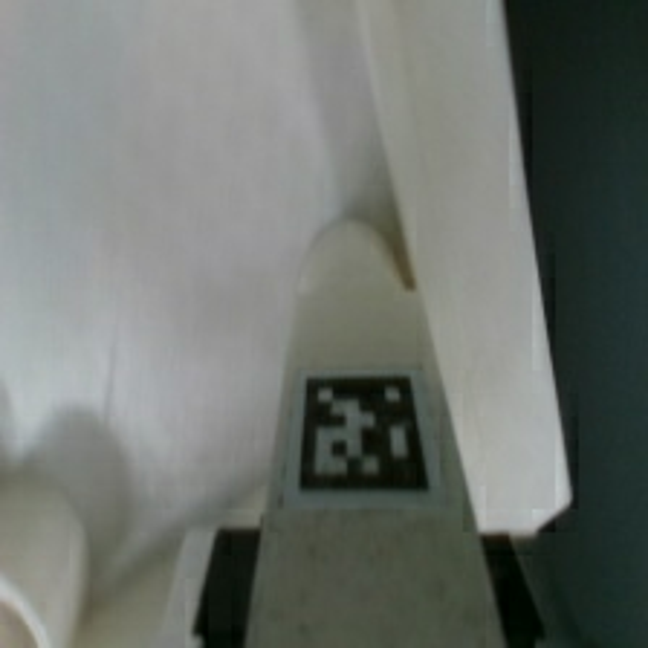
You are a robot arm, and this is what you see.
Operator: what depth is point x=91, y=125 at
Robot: The depth is 12.4 cm.
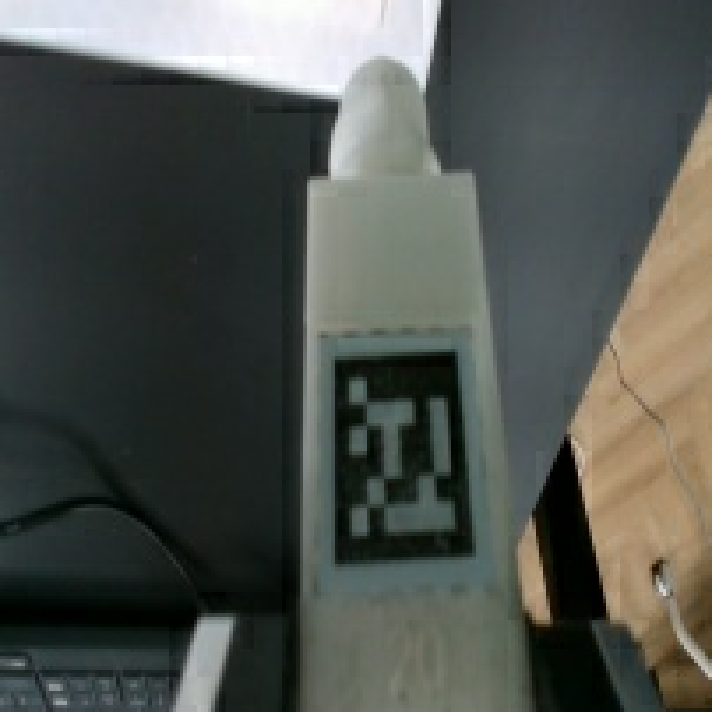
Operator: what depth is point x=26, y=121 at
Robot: The depth is 24.9 cm.
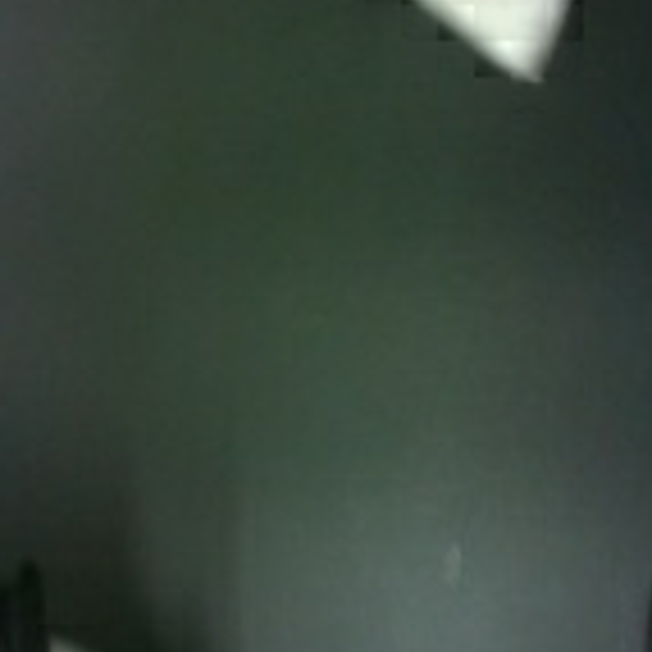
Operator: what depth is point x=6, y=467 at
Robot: The depth is 14.7 cm.
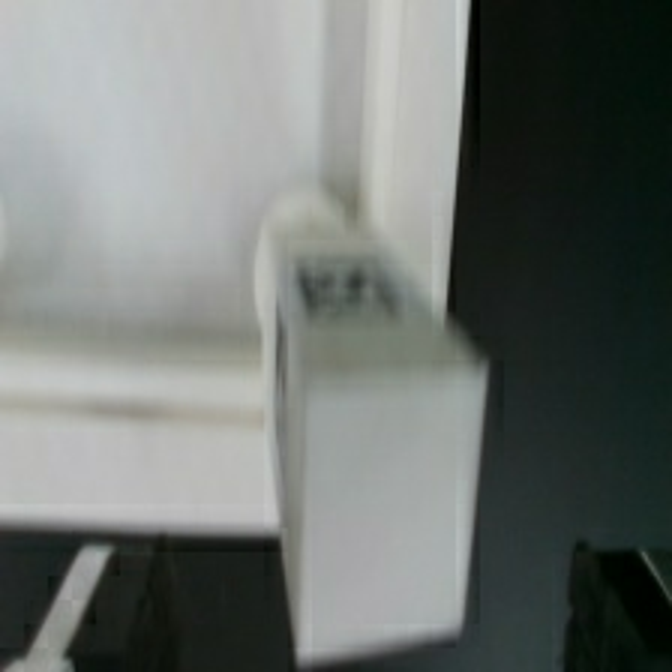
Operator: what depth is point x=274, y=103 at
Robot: The depth is 15.8 cm.
